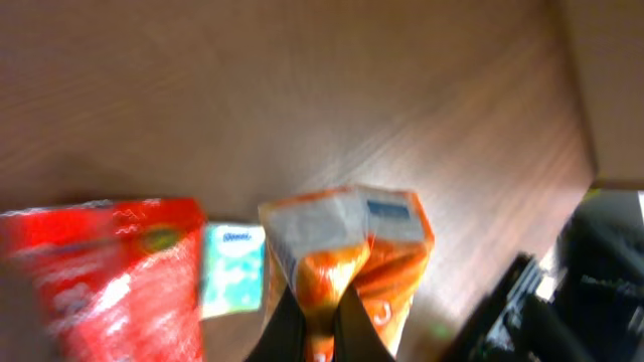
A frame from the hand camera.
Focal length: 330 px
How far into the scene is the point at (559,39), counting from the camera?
Approx. 0.622 metres
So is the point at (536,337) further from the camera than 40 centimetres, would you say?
No
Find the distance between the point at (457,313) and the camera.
Approx. 0.486 metres
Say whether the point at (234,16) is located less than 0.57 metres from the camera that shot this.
Yes
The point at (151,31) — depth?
Approx. 0.272 metres
